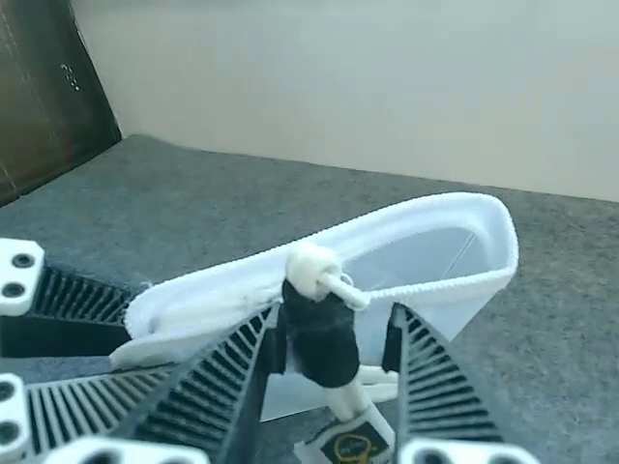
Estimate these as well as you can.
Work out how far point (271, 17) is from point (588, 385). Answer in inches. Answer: 19.7 inches
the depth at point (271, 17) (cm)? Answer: Point (271, 17) sits about 53.4 centimeters away.
